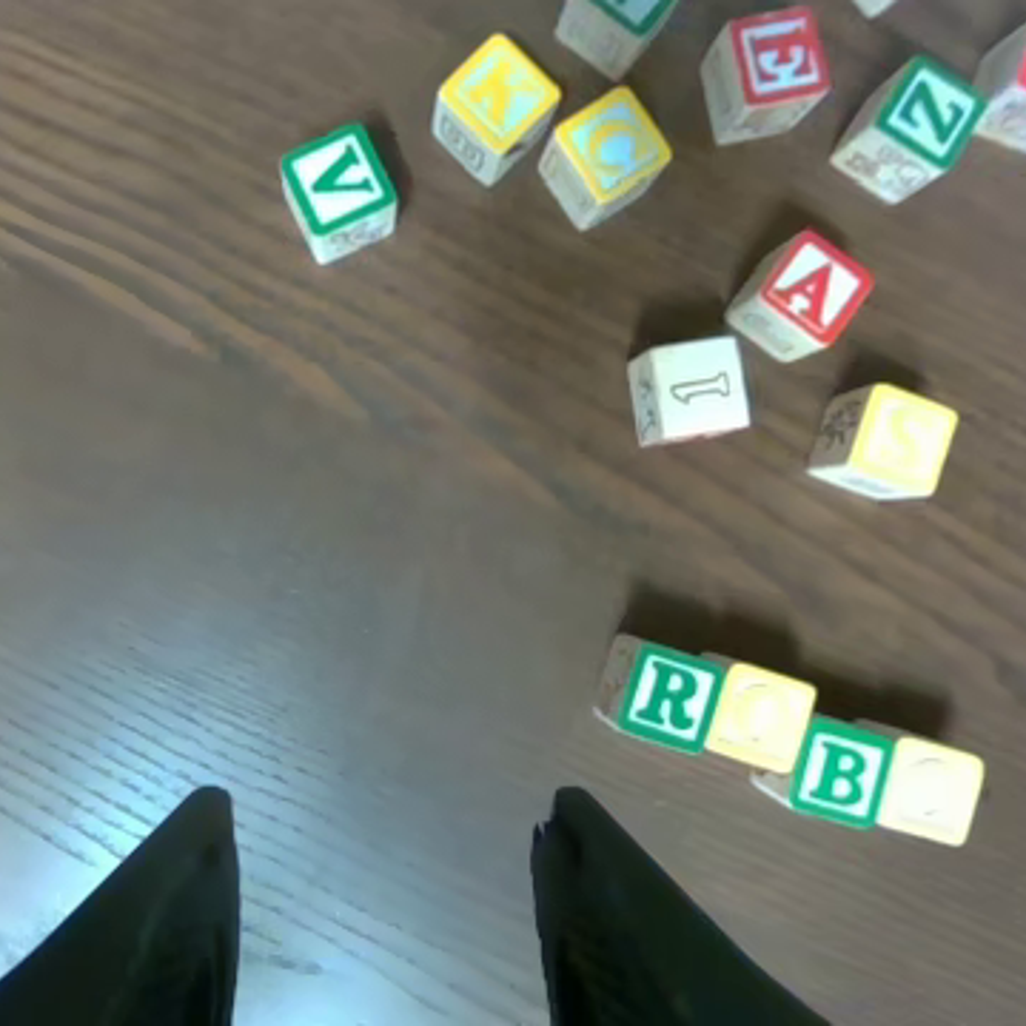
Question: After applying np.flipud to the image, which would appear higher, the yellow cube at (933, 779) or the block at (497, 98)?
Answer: The yellow cube.

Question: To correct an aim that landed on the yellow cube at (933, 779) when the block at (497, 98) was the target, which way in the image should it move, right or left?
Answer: Left.

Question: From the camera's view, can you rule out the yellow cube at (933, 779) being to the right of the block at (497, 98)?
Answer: No.

